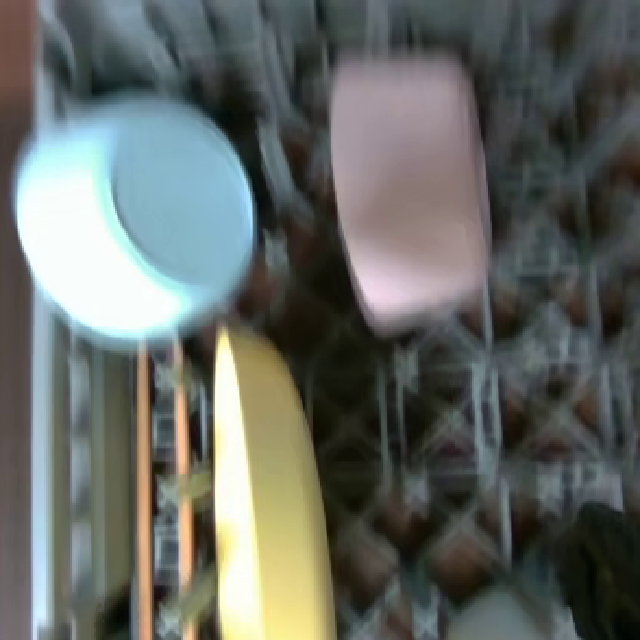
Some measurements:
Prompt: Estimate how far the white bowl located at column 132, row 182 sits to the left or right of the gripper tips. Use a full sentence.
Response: Compared with the fingertips, the white bowl located at column 132, row 182 sits off to the side by 5.7 centimeters to the left.

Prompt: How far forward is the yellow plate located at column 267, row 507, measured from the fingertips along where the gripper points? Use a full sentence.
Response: The approach depth from the fingertips to the yellow plate located at column 267, row 507 is about 5.4 centimeters.

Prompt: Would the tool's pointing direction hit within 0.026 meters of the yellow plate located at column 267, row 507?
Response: no

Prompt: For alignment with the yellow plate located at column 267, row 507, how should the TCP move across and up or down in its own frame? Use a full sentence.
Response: The sideways and vertical offset from the gripper's axis to the yellow plate located at column 267, row 507 is 0.1 centimeters to the right and 3.8 centimeters down.

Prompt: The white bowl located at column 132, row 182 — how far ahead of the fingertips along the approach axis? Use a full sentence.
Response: Counting only the direction the gripper points, the white bowl located at column 132, row 182 is ahead of the jaw tips by 18.6 centimeters.

